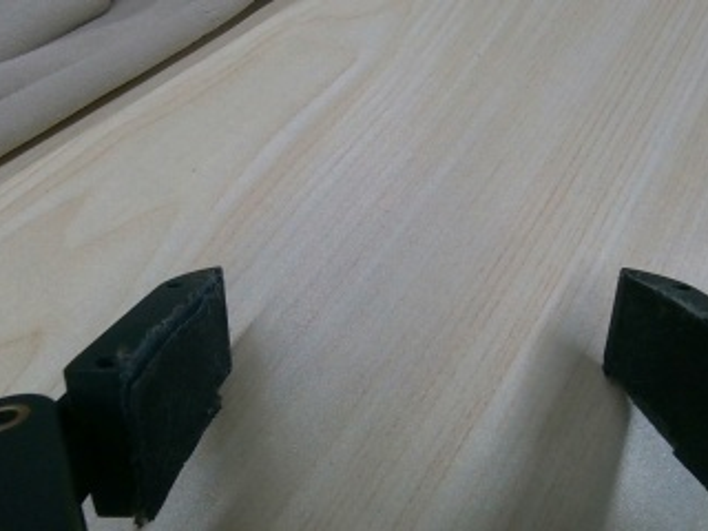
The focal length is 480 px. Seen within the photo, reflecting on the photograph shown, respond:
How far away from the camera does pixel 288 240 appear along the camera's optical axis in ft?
0.397

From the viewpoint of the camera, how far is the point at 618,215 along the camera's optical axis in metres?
0.121

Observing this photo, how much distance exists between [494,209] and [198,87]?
0.095 m

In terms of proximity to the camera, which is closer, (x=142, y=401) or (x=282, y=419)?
(x=142, y=401)

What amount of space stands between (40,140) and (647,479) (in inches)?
6.79

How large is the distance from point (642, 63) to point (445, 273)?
10.0 cm

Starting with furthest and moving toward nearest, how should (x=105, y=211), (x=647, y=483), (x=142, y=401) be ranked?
1. (x=105, y=211)
2. (x=647, y=483)
3. (x=142, y=401)

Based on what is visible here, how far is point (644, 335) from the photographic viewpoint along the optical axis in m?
0.079

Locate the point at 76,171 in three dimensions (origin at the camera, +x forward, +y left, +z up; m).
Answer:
(0.133, 0.075, 0.026)

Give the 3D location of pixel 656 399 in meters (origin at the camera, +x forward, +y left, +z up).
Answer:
(0.078, -0.051, -0.022)

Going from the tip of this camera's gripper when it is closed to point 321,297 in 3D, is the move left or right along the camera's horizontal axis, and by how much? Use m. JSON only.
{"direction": "left", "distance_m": 0.022}

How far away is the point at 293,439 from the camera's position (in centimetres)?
9.9

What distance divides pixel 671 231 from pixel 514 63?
7.0 cm

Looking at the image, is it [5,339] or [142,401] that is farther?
[5,339]

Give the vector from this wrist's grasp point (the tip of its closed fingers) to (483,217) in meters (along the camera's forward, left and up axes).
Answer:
(0.009, -0.018, 0.020)

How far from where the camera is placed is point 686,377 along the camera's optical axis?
71mm

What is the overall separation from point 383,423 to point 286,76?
0.348 feet

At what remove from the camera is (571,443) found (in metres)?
0.096

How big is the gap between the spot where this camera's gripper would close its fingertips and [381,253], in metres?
0.014

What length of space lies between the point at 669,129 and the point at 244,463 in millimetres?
142

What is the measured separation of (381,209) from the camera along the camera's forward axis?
0.407 feet

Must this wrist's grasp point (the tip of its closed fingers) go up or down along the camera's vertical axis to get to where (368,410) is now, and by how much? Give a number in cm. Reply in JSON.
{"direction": "down", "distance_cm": 2.3}

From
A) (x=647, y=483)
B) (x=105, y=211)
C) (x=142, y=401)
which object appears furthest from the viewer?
(x=105, y=211)

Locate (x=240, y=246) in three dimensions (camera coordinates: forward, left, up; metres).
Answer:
(0.120, 0.028, 0.005)

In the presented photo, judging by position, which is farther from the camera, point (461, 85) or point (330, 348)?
point (461, 85)

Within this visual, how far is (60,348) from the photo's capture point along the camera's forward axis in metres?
0.110

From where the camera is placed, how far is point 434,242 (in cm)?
11.9
